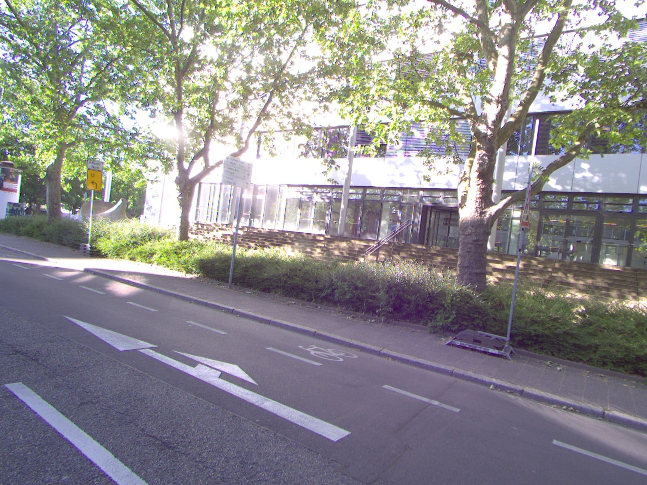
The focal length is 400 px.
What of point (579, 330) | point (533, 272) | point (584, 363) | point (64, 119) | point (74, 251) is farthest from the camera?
point (64, 119)

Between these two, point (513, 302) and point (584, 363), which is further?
point (513, 302)

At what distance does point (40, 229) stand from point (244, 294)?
13988 mm

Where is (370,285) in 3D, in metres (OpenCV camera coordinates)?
(1.14, 1.00, 9.47)

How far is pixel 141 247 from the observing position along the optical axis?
14.6m

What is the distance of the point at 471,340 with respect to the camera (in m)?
7.09

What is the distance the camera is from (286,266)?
37.3ft

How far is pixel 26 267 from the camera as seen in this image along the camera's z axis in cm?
1167

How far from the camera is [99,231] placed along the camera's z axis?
1632 cm

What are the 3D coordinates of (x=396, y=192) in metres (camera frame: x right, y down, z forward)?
(4.75, -3.10, 25.54)

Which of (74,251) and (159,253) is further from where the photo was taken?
(74,251)

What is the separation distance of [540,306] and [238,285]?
785 cm

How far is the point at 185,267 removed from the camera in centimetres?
1300

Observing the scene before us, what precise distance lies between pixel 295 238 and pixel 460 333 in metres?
13.9

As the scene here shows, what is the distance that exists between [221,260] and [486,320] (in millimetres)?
8141

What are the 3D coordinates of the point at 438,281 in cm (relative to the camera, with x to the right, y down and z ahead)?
(254, 81, 863)

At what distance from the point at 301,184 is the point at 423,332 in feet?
66.5

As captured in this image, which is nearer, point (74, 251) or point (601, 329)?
point (601, 329)

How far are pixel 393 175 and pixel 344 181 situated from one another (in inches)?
164

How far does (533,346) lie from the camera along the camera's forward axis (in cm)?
721

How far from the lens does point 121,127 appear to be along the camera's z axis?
72.6 ft

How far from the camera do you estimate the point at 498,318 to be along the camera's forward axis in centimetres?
770

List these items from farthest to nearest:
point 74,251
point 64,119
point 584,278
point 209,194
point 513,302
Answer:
point 209,194 → point 64,119 → point 74,251 → point 584,278 → point 513,302
